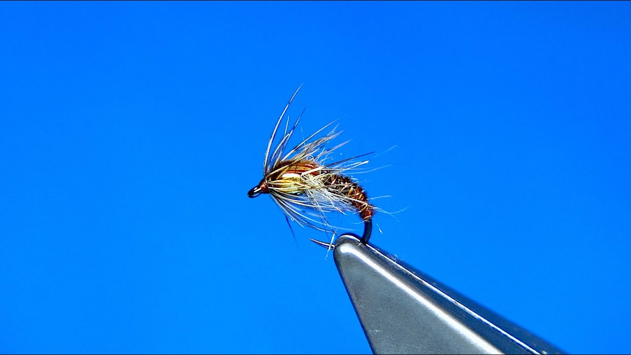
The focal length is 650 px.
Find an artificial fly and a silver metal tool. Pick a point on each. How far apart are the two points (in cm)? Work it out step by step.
Artificial fly: at (313, 180), depth ≈ 6.7 cm
Silver metal tool: at (421, 308), depth ≈ 5.2 cm
Offset across the image ≈ 1.3 cm
Depth offset = 6.7 - 5.2 = 1.5 cm
Total distance = sqrt(offset across the image^2 + depth offset^2) = sqrt(1.3^2 + 1.5^2) = 2.0 cm
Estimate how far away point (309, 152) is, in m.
0.071
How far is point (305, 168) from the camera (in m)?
0.068
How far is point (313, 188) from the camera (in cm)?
6.7
